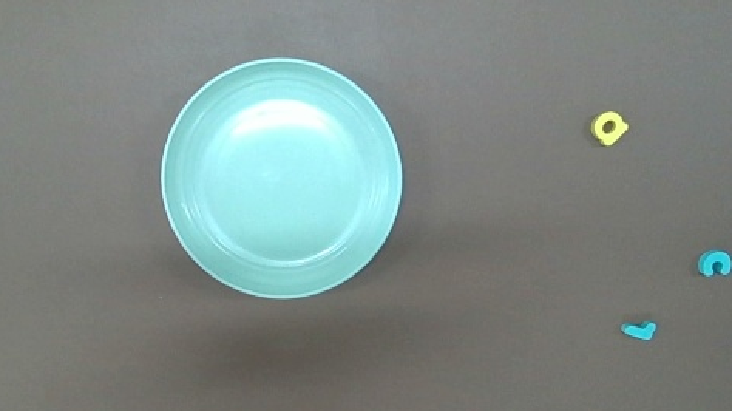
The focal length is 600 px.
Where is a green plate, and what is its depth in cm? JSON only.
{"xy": [283, 164], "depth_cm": 51.0}
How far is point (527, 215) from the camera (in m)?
0.52
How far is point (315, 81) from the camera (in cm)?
48.8
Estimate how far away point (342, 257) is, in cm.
51.2
